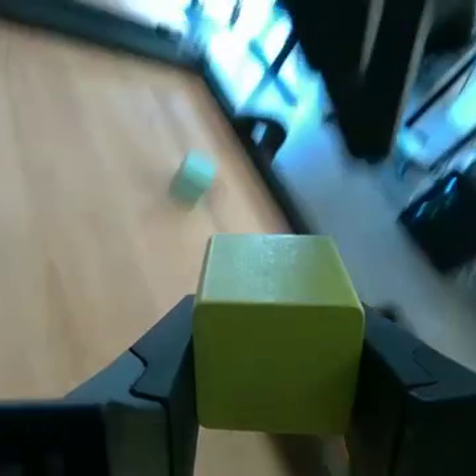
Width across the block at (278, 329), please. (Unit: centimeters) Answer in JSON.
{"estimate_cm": 3.0}
